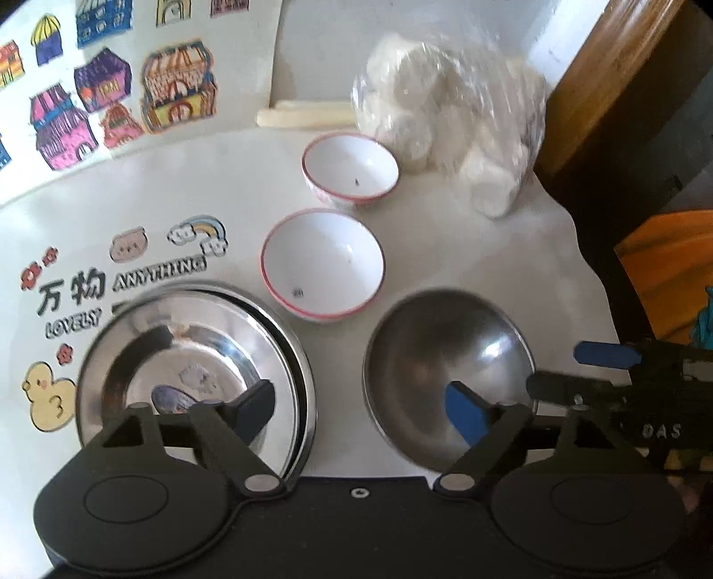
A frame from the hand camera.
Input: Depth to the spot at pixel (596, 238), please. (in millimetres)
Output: The camera is 547 mm from the spot at pixel (596, 238).
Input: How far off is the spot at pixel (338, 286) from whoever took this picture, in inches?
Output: 10.5 in or so.
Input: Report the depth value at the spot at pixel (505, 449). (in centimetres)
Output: 7.0 cm from the camera.
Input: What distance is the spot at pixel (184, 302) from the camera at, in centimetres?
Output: About 21.1 cm from the camera.
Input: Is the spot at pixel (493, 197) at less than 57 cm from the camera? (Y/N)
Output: Y
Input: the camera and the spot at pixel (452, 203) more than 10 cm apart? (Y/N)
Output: Y
